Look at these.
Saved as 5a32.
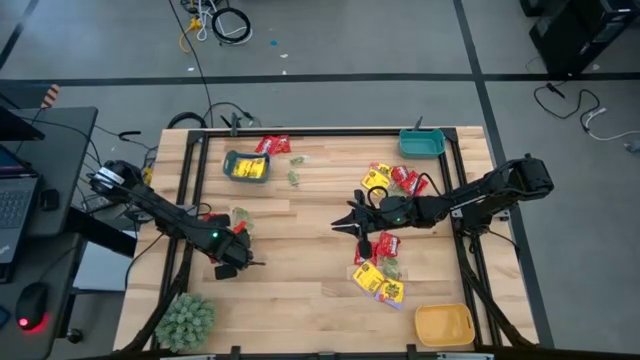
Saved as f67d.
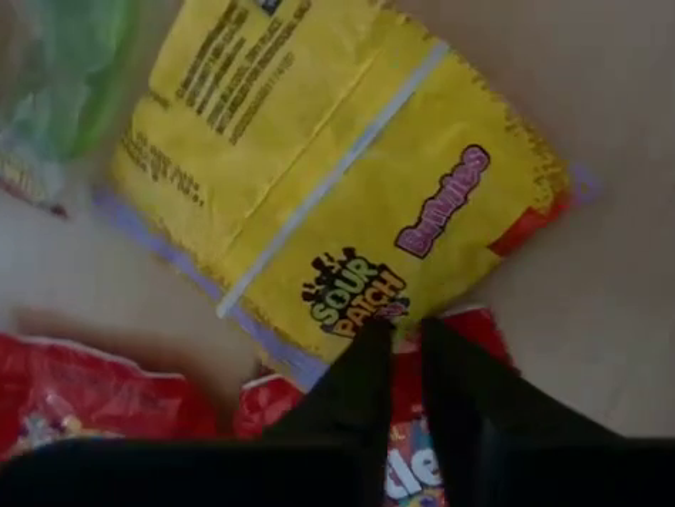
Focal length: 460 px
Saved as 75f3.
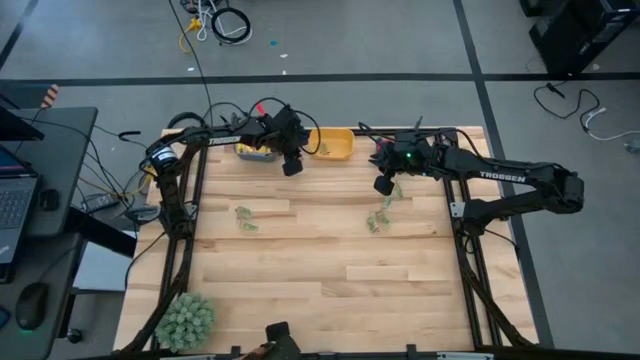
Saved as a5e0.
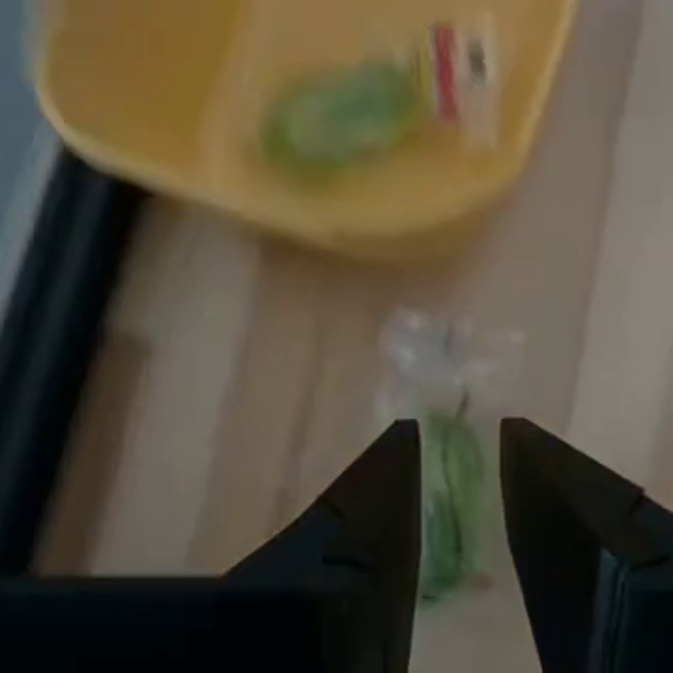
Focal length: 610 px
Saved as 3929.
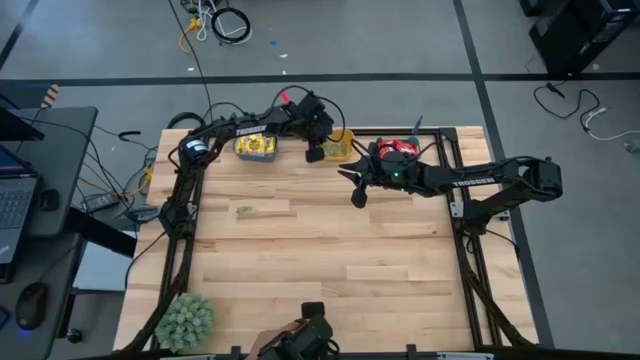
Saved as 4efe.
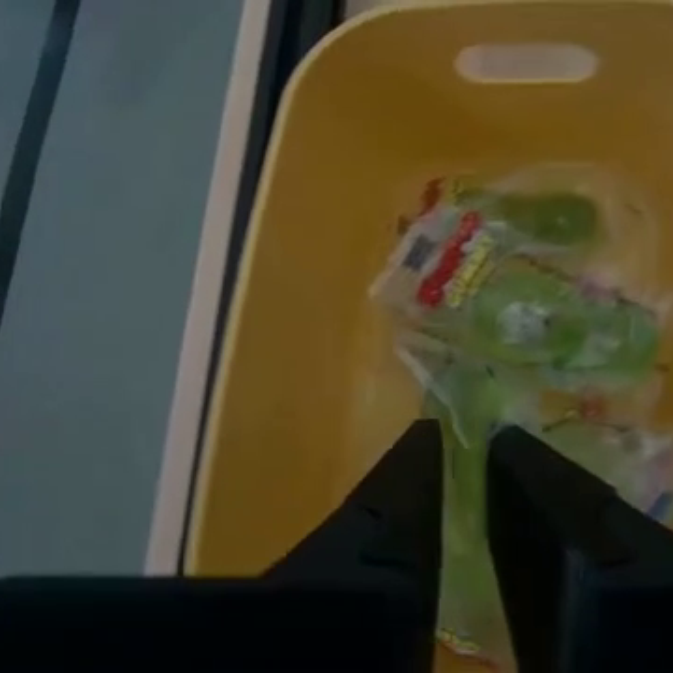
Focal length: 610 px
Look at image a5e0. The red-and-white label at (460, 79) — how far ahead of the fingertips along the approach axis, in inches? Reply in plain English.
The approach-axis offset between the TCP and the red-and-white label at (460, 79) is 3.6 in.

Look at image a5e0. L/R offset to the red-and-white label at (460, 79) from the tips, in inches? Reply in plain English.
Measured sideways from the fingers, the position of the red-and-white label at (460, 79) is 0.3 in right.

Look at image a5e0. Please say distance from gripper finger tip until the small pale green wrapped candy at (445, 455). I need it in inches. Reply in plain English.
Straight-line range from the fingertips to the small pale green wrapped candy at (445, 455): 1.8 in.

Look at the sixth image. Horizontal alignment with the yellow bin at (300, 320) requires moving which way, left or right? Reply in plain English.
Aligning the TCP with the yellow bin at (300, 320) requires a shift to the left.

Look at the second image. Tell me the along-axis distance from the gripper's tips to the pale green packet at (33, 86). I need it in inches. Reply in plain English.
For the fingertips to be even with the pale green packet at (33, 86), the arm must advance 0.4 in.

